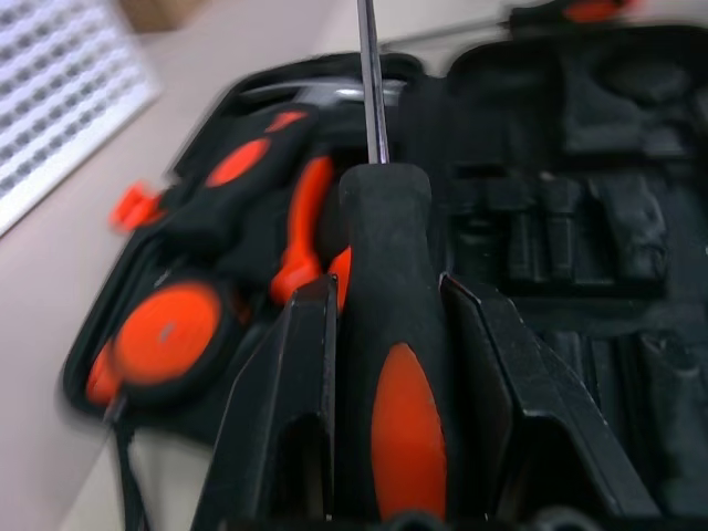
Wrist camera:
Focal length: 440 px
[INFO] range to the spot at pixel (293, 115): 24.7 centimeters
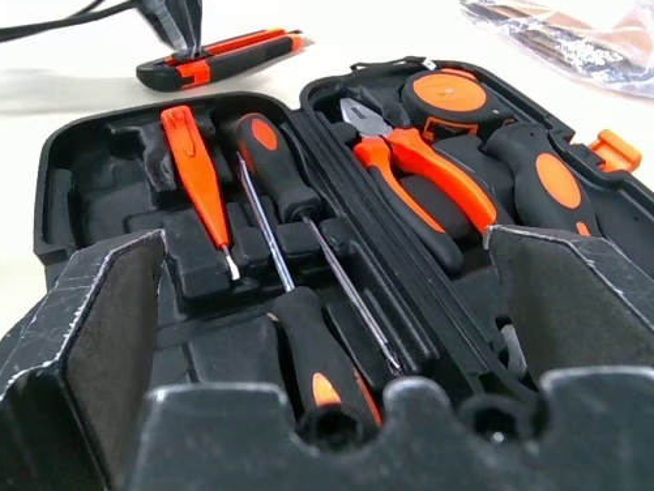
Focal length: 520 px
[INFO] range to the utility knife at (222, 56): 38.5 centimeters
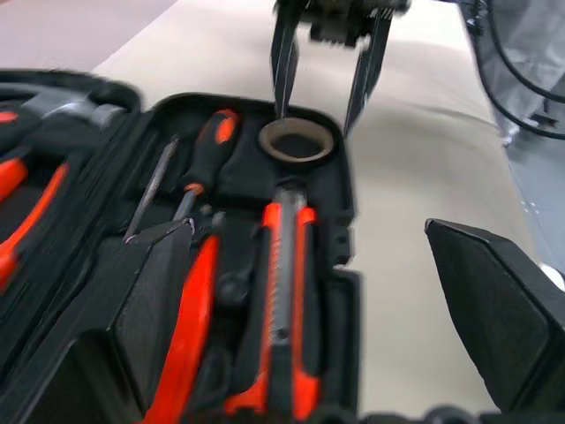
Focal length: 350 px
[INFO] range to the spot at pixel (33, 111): 22.8 centimeters
